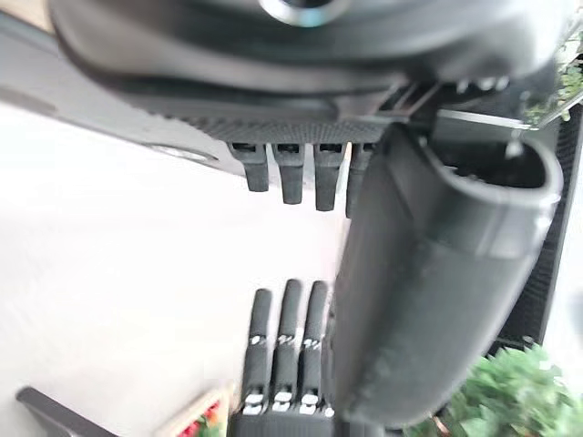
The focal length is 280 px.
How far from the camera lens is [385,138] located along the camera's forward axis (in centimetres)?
6.4

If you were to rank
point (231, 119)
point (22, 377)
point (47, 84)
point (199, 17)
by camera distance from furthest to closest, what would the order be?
1. point (22, 377)
2. point (47, 84)
3. point (231, 119)
4. point (199, 17)

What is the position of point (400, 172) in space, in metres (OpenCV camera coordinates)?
(0.021, -0.012, 0.061)

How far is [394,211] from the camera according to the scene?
0.206 ft

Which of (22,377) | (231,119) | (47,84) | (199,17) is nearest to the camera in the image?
(199,17)

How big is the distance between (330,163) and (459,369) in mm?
88

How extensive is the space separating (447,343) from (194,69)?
0.269 ft

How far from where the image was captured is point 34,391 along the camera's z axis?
23.89 inches

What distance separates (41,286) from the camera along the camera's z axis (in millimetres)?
599

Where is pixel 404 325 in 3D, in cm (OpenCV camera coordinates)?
(2.4, 2.4, 6.8)

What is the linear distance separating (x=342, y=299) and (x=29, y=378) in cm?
86.9

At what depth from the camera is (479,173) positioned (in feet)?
0.200

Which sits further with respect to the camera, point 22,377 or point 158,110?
point 22,377

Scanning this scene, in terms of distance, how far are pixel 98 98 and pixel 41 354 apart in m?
0.710

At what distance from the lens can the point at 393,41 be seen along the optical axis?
1.75 inches

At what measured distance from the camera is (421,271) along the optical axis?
0.061 metres

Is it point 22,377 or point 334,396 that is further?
point 22,377

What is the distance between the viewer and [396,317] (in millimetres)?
68

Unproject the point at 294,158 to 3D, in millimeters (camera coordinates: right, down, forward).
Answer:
(-5, -30, 117)

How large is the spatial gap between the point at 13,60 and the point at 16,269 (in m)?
0.609

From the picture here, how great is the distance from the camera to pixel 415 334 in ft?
0.226

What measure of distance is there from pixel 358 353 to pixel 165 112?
0.078 metres

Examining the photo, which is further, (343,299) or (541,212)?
(343,299)
